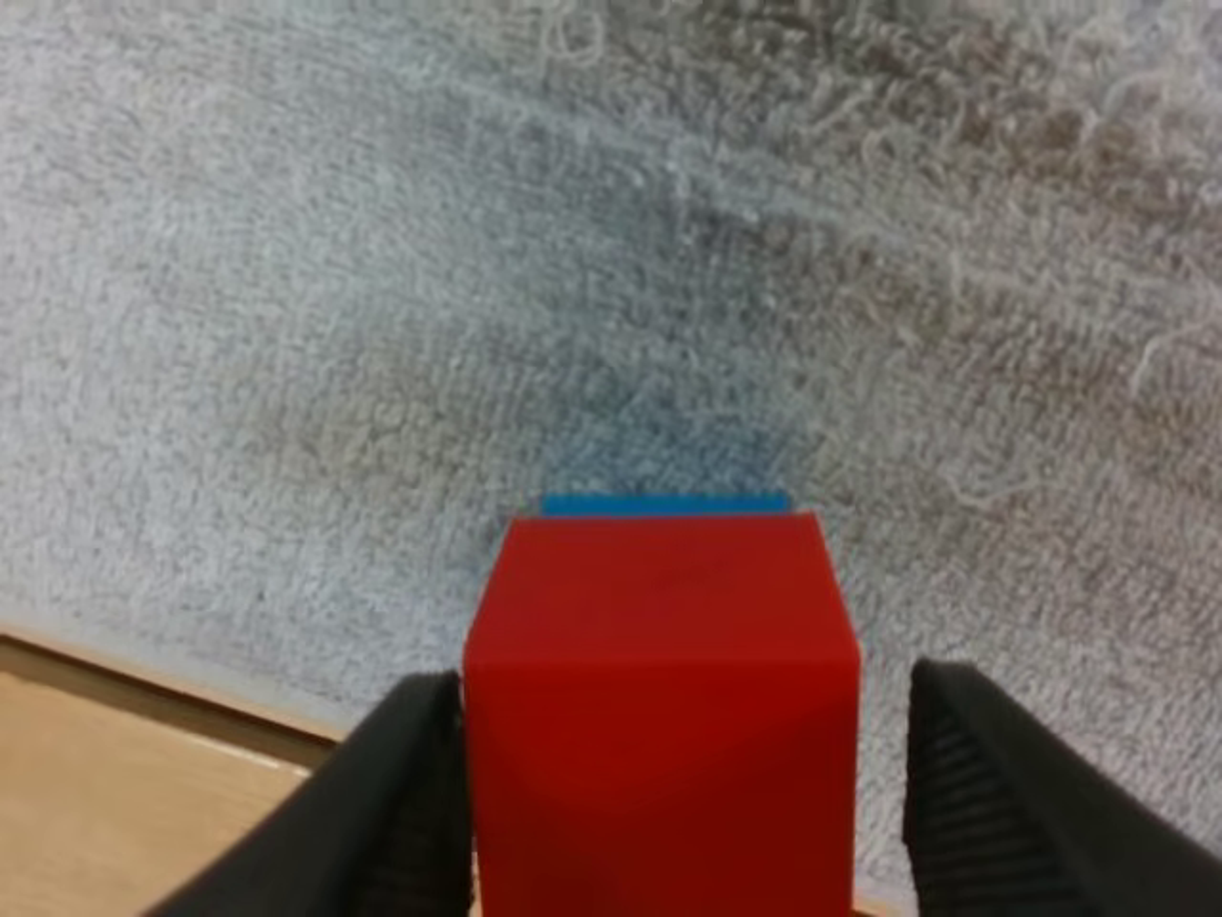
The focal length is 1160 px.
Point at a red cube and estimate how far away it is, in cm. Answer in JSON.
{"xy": [663, 667], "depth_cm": 12.6}
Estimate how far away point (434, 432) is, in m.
0.189
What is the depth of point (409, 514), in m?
0.195
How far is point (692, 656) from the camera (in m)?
0.127
